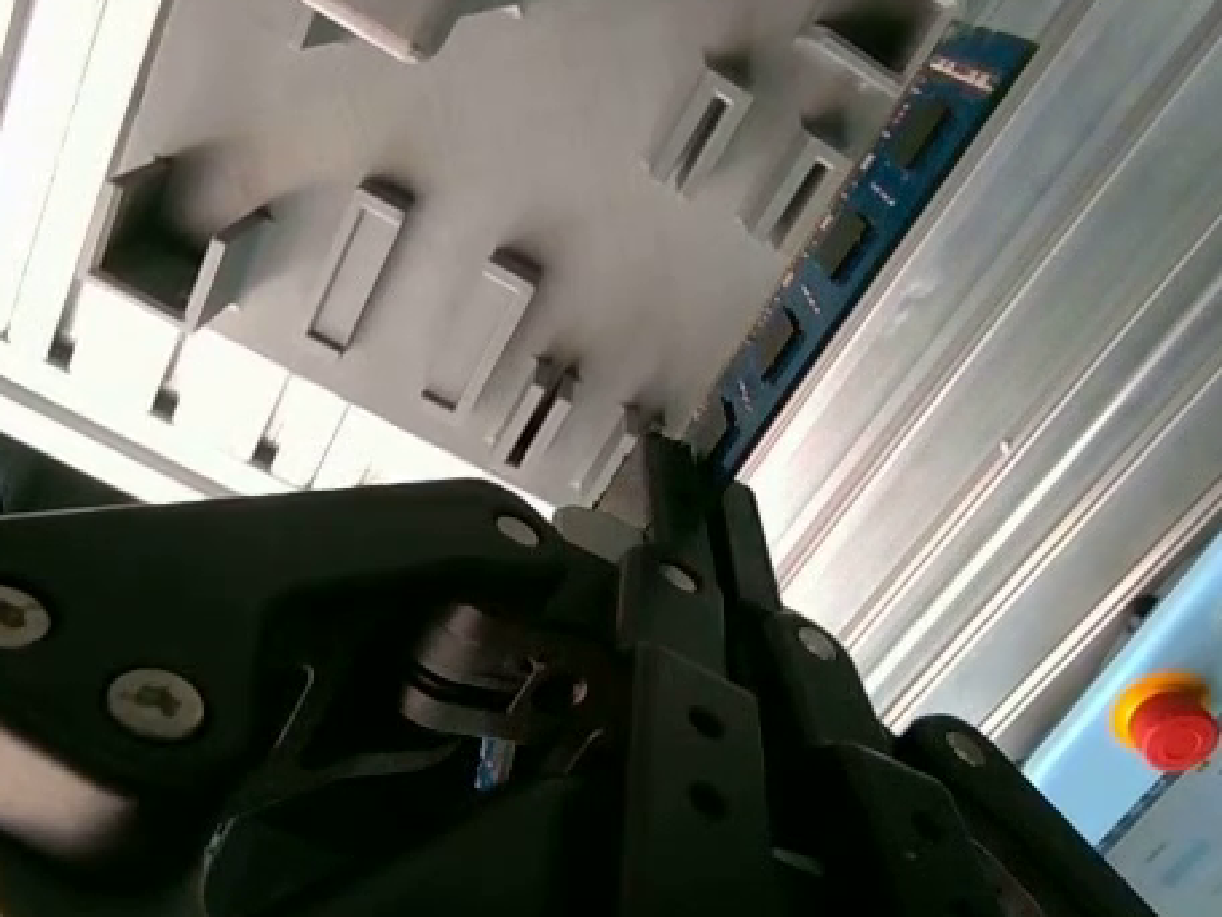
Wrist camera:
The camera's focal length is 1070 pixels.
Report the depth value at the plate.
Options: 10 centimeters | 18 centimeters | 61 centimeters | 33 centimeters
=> 33 centimeters
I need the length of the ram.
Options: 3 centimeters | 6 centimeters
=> 6 centimeters
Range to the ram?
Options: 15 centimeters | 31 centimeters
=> 15 centimeters
